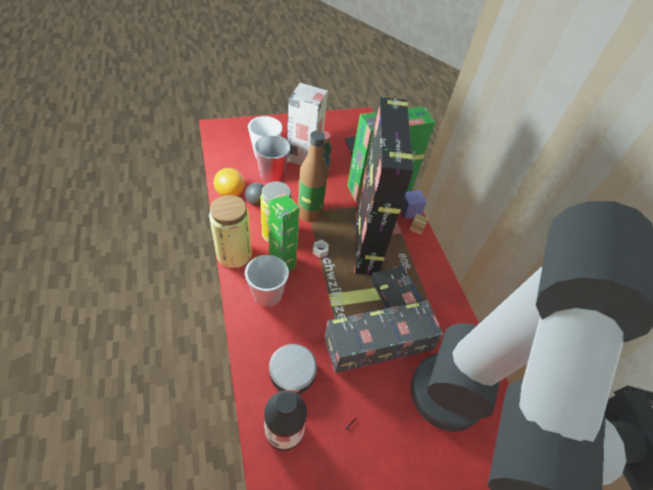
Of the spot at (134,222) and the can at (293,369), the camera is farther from the spot at (134,222).
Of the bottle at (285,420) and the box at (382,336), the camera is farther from the box.
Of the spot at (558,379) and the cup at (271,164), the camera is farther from the cup at (271,164).
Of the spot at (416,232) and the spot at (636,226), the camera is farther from the spot at (416,232).
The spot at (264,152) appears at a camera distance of 43 inches.
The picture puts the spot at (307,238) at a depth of 39 inches.
